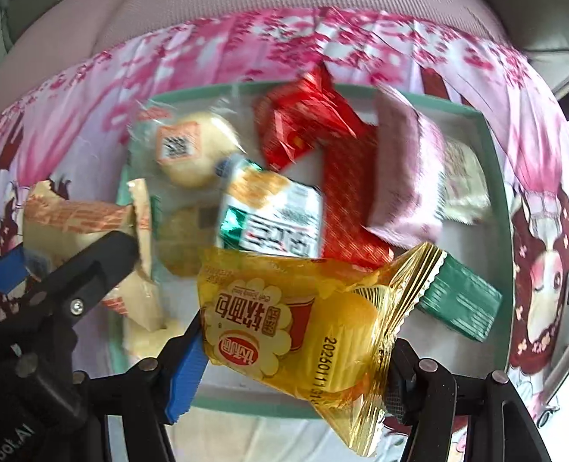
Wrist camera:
From where this photo was taken, how far away is pixel (410, 141) in cm? Just the number.
14.5
Is it the case that pixel (174, 344) is closer to the camera than pixel (266, 387)? Yes or no?
Yes.
How far into the scene is pixel (115, 47), counting from the camera in cm? Just the number.
25.6
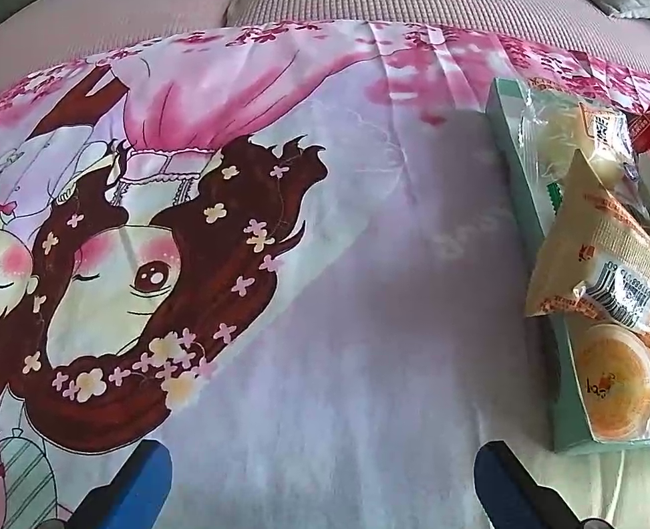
From where this photo was taken, how far away is pixel (481, 407) in cm? Just the number.
15.6
Is it the case that pixel (518, 43) is closer to the camera than pixel (191, 289)? Yes or no?
No.
How far into the scene is pixel (451, 412), counting from the camera in cm? Just the number.
15.6
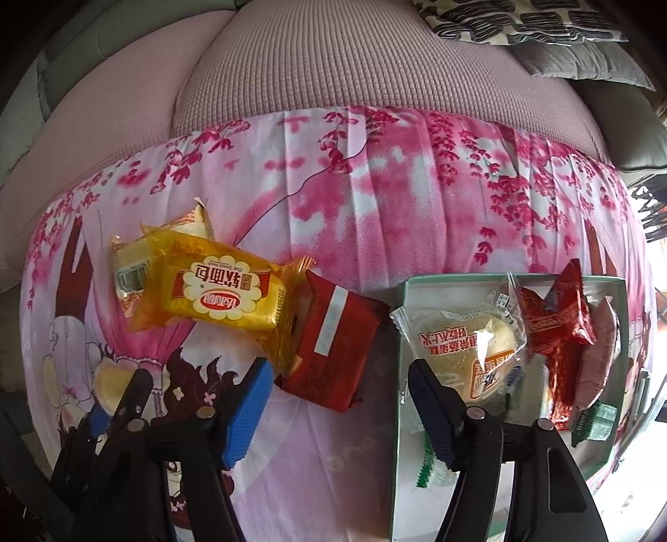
From where this photo was taken, how far away is pixel (412, 167) in cm? Just the number.
18.5
Is it the case that pixel (514, 275) is closer to the camera than pixel (473, 208)? Yes or no?
Yes.
How far into the scene is pixel (361, 212), counting from the camera in cm? Just the number.
17.9
